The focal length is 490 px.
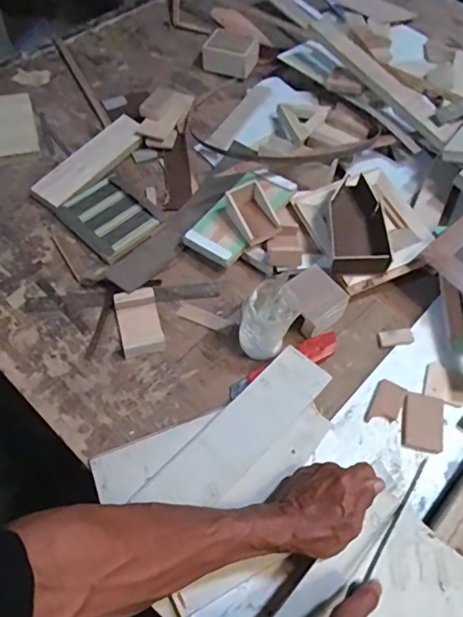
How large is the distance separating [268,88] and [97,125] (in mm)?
298

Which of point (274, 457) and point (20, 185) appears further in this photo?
point (20, 185)

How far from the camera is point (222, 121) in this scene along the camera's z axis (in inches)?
32.26

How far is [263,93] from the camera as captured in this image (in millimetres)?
835

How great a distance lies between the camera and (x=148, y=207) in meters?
0.714

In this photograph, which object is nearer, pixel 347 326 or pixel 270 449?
pixel 270 449

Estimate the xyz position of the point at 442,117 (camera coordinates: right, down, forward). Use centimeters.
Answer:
(32.5, -29.5, 75.7)

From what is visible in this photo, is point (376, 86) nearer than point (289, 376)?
No

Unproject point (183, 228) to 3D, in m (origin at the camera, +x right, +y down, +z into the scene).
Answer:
(-0.069, -0.115, 0.707)

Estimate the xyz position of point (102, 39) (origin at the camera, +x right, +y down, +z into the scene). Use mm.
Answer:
(-250, -520, 950)

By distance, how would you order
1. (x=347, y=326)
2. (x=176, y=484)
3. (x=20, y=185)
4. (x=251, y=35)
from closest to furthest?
(x=176, y=484), (x=347, y=326), (x=20, y=185), (x=251, y=35)

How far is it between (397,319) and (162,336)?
0.318m

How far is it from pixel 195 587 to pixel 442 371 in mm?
380

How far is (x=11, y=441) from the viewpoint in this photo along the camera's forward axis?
1331 millimetres

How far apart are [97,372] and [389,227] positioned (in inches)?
17.00

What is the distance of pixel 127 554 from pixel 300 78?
2.756 ft

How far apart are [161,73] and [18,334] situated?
0.551m

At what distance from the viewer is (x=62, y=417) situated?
563 millimetres

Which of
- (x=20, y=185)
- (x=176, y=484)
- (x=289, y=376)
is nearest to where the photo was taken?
(x=176, y=484)

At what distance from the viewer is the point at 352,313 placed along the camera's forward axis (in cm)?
66.5

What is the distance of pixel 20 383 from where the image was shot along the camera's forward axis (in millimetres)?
587

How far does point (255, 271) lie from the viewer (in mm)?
683

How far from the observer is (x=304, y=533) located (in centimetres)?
43.9
